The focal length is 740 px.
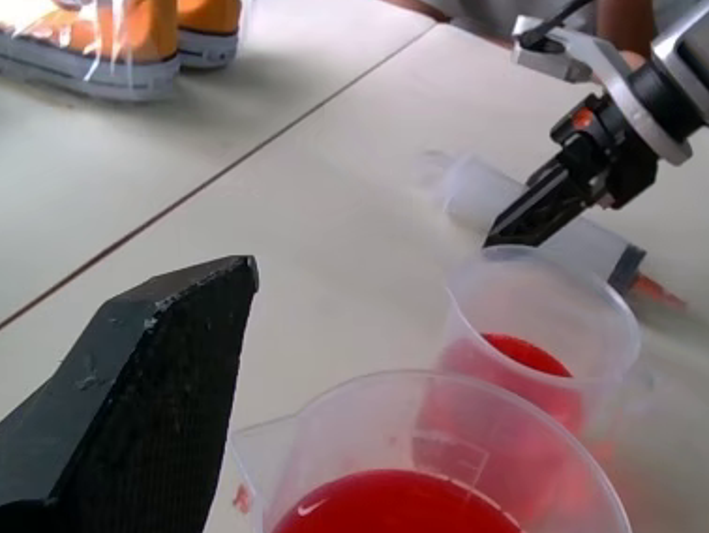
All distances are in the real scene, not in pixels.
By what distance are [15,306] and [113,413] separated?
1.009 ft

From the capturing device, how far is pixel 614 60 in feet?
1.22

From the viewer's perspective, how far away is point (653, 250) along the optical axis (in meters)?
0.48

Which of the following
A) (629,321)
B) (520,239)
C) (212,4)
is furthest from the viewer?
(212,4)

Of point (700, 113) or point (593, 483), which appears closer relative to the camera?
point (593, 483)

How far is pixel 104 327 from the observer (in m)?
0.08

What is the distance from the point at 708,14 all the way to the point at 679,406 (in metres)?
0.20

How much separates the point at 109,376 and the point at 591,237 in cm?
40.9

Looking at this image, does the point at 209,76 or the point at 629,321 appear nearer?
the point at 629,321

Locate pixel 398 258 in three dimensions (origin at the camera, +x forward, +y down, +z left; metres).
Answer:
(0.429, -0.005, -0.026)

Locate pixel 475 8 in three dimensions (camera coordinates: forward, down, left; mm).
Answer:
(947, -340, -158)

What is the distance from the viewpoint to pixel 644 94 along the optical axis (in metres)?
0.36

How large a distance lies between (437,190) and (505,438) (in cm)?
29.4

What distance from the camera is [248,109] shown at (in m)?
0.53

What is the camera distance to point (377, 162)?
504mm

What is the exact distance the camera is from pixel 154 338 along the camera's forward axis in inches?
2.94

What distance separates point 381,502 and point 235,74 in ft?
1.33

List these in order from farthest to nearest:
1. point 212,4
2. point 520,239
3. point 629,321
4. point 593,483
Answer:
point 212,4 → point 520,239 → point 629,321 → point 593,483

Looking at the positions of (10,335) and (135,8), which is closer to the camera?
(10,335)

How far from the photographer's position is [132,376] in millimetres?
70

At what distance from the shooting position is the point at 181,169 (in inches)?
17.86

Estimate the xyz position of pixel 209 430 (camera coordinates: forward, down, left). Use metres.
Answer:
(0.086, 0.018, 0.016)
